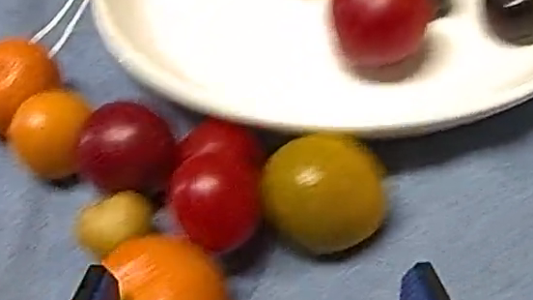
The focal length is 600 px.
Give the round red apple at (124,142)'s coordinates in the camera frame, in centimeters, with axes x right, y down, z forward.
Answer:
-5.0, 0.5, 20.7
